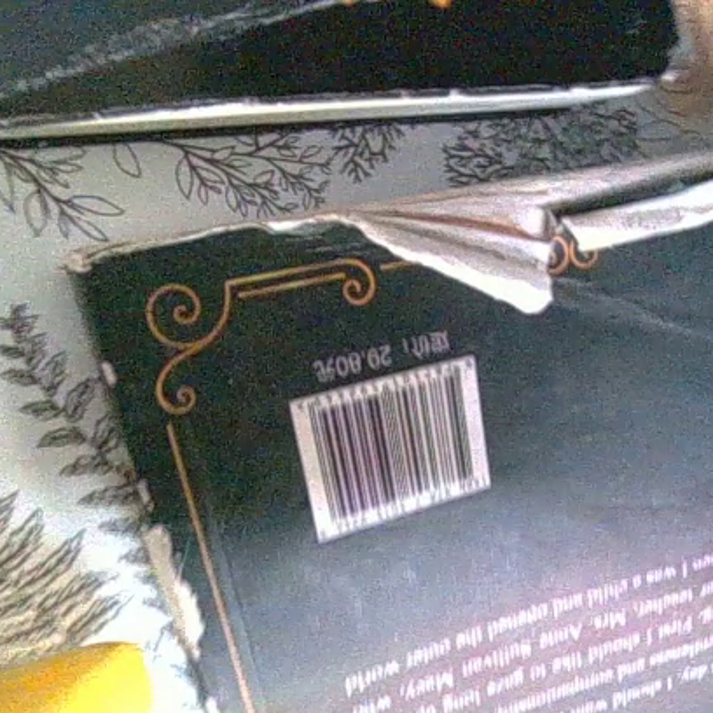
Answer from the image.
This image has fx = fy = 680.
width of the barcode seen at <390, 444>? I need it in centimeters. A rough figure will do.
I'd say 3cm.
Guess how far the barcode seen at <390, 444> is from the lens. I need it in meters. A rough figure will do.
Roughly 0.10m from the viewpoint.
